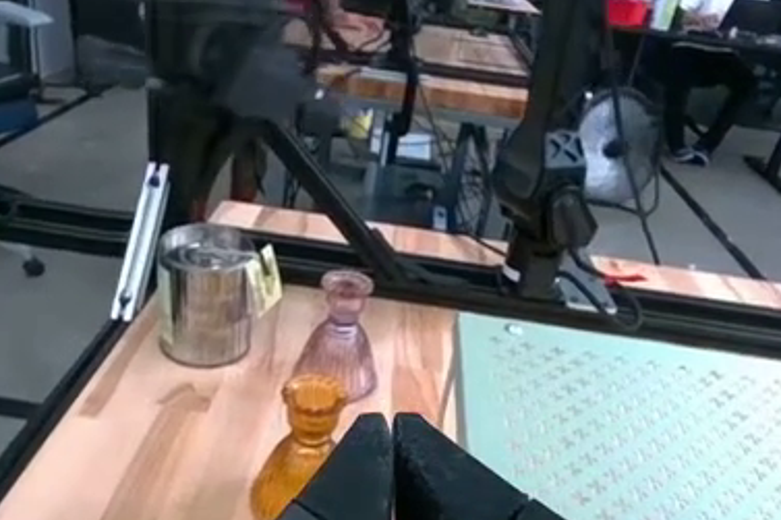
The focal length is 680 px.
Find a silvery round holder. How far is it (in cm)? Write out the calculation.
Position in the image: (208, 253)
Opposite edges: (203, 366), (207, 225)
Apparent size = sqrt((207 - 203)^2 + (366 - 225)^2) = 141 px
Real size ≈ 11.4 cm
Distance = focal length * real size / apparent size = 680 * 11.4 / 141 = 55.0 cm
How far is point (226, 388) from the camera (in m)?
0.532
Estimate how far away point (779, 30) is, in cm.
370.8
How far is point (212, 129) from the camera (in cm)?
62.7
